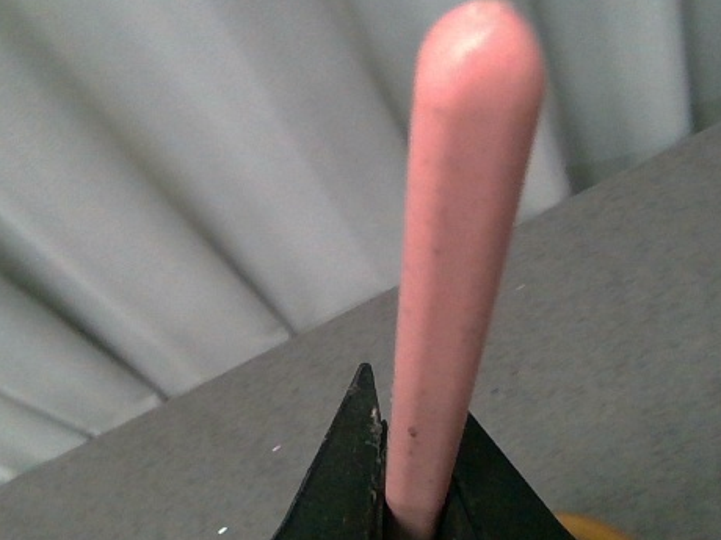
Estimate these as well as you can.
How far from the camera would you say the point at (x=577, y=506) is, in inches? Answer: about 15.3 inches
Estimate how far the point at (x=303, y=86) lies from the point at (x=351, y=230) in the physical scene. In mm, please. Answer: about 132 millimeters
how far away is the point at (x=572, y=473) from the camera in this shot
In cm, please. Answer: about 40.1 centimeters
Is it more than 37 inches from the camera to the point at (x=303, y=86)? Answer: nope
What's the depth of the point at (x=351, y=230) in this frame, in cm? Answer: about 49.7 centimeters
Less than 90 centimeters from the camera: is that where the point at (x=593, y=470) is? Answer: yep
